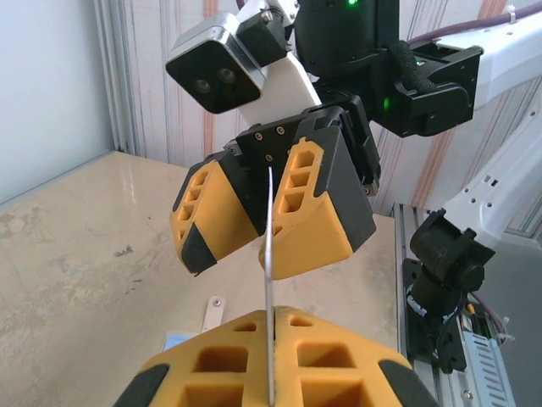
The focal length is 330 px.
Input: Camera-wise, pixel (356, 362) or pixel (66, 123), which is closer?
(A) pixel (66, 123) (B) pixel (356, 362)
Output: (B) pixel (356, 362)
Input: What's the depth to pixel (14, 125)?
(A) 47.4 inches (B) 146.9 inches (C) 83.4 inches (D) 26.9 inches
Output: (D) 26.9 inches
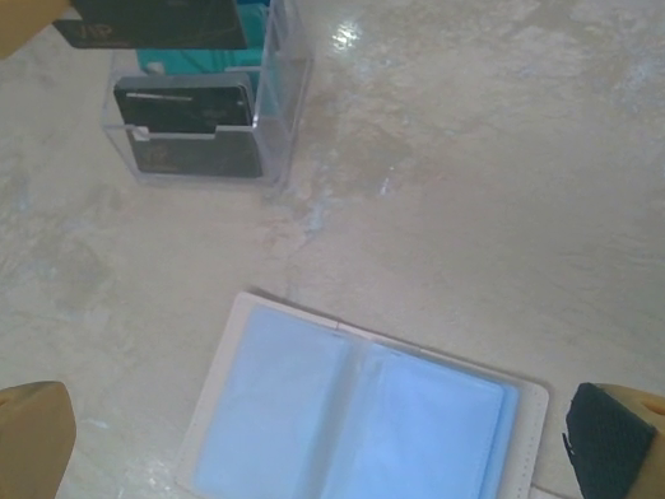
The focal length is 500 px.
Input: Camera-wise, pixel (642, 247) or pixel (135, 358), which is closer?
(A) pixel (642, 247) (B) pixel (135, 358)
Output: (A) pixel (642, 247)
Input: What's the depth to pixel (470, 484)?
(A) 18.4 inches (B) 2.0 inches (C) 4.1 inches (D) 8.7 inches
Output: (D) 8.7 inches
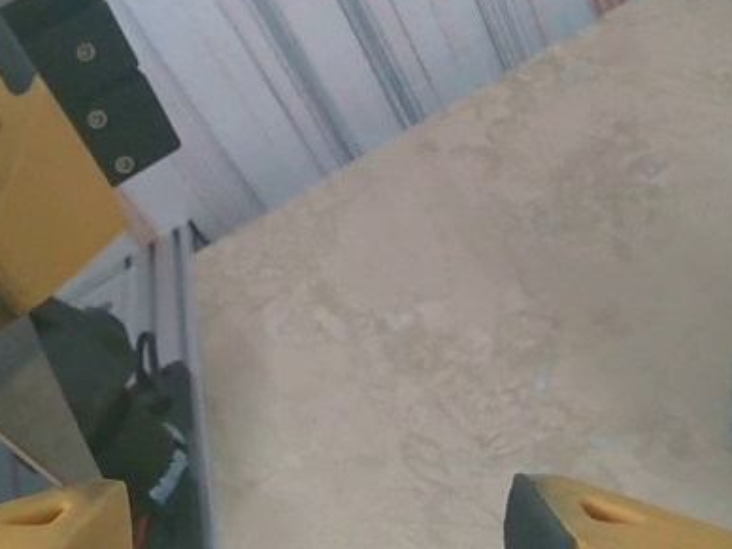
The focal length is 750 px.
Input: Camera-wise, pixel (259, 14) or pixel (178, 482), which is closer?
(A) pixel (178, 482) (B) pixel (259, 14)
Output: (A) pixel (178, 482)
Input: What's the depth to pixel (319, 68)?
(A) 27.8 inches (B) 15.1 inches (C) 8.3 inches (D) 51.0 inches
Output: (A) 27.8 inches
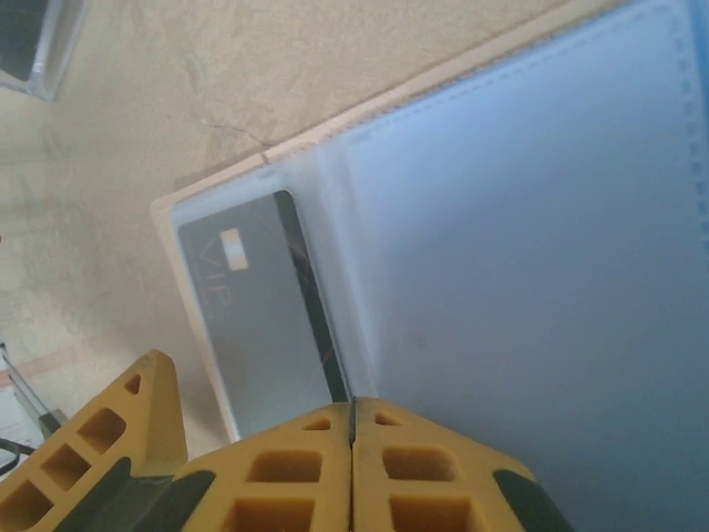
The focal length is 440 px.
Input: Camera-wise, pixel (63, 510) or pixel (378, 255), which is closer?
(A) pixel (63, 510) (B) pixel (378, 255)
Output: (B) pixel (378, 255)
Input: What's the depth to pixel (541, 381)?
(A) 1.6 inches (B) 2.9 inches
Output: (B) 2.9 inches
